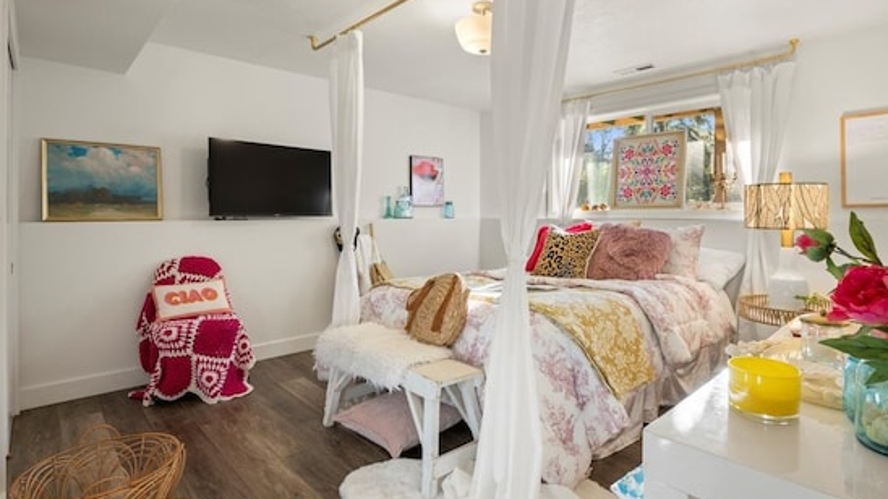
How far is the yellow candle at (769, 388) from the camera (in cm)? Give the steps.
Opposite edges: (728, 388), (801, 388)
Actual size ≈ 14.1 cm
Size in the image = 801 - 728 = 73 px
Focal length ≈ 470 px
Distance from the camera = focal length · actual size / size in the image = 470 · 14.1 / 73 = 90.8 cm
